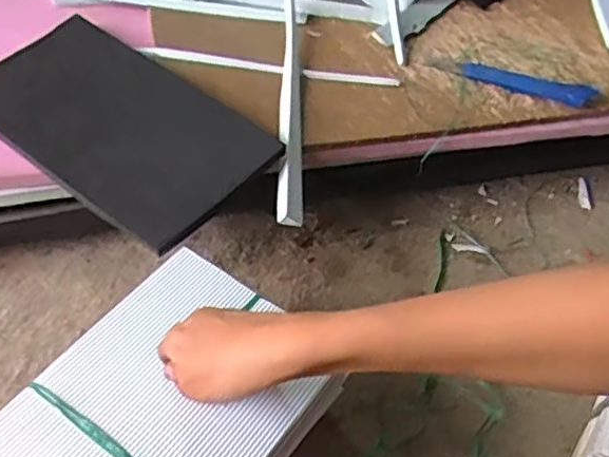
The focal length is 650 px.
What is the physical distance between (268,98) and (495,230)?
0.27m

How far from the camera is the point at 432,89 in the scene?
26.17 inches

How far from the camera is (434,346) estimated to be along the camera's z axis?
0.32 meters

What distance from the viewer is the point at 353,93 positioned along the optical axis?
2.134 ft

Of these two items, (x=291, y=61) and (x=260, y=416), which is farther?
(x=291, y=61)

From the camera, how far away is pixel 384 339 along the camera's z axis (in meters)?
0.33

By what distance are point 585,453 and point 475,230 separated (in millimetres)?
247

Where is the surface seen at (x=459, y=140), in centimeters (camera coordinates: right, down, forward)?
(15.3, -8.6, 64.5)

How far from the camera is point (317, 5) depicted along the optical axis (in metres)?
0.73

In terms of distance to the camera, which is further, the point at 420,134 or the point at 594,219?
the point at 594,219

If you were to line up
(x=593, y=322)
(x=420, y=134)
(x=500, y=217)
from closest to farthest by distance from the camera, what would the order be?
(x=593, y=322)
(x=420, y=134)
(x=500, y=217)

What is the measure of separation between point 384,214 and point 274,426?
1.055 ft

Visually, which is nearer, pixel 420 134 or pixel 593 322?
pixel 593 322

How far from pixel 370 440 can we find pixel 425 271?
18.3cm

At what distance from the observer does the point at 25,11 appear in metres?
0.70

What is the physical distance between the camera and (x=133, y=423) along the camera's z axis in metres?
0.41

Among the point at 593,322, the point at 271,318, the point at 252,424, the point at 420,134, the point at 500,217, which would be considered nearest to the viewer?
the point at 593,322

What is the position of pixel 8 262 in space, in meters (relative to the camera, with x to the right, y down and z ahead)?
(-0.276, 0.032, 0.615)

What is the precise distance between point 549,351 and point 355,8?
20.64 inches

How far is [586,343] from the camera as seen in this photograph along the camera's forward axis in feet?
0.98

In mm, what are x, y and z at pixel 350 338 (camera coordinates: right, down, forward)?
(24, 56, 329)

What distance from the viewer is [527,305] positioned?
1.001 feet

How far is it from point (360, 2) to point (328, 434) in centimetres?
46.4
